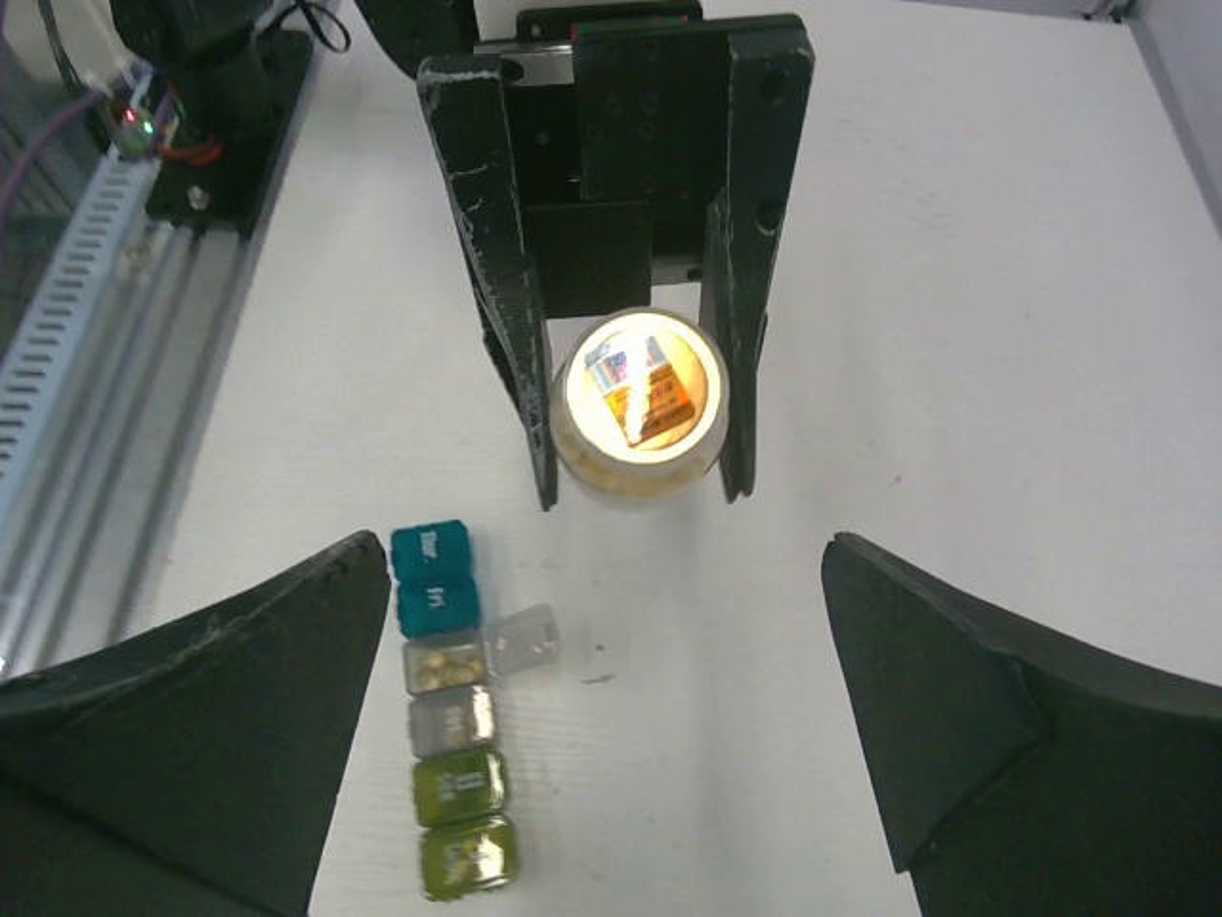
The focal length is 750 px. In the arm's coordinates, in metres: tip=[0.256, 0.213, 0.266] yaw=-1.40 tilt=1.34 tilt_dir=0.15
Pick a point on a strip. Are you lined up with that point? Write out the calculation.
Strip: pixel (455, 784)
Where the gripper would land if lowered straight down: (566, 719)
Offset right in the image ≈ -0.050 m
Offset up in the image ≈ -0.032 m
Image right, in the arm's axes = (cos(yaw), sin(yaw)) = (cos(-1.40), sin(-1.40)) = (0.170, -0.985)
Image up, in the arm's axes = (-sin(yaw), cos(yaw)) = (0.985, 0.170)
Move = offset right × image right + offset up × image up = -0.050 × (0.170, -0.985) + (-0.032) × (0.985, 0.170) = (-0.040, 0.044) m
New position = tip + move = (0.256, 0.213) + (-0.040, 0.044) = (0.216, 0.257) m
Length of the move = √((-0.040)² + 0.044²) = 0.059 m
Lined up (within 0.02 m)? 0.059 ≥ 0.02, so no
